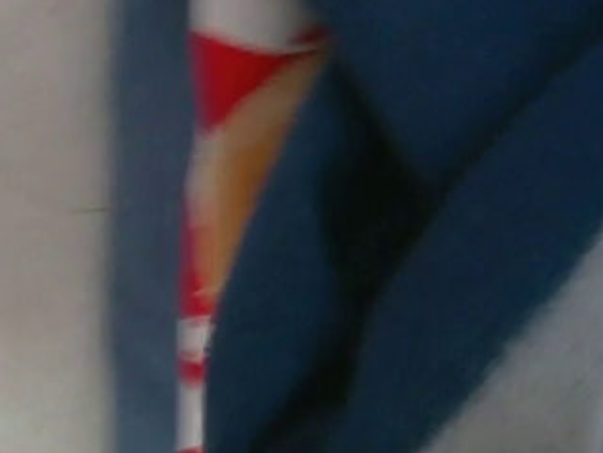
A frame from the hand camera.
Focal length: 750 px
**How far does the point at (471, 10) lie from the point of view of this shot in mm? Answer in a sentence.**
The point at (471, 10) appears at a camera distance of 80 mm.

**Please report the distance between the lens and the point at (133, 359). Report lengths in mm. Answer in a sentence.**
The camera is separated from the point at (133, 359) by 144 mm.

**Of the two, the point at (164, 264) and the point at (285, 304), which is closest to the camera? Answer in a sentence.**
Between the point at (164, 264) and the point at (285, 304), the one more in the foreground is the point at (285, 304).

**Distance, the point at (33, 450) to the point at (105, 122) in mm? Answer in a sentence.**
Between the point at (33, 450) and the point at (105, 122), the distance is 66 mm.

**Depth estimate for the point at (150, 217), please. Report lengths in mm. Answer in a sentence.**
Along the camera's viewing axis, the point at (150, 217) is 135 mm out.

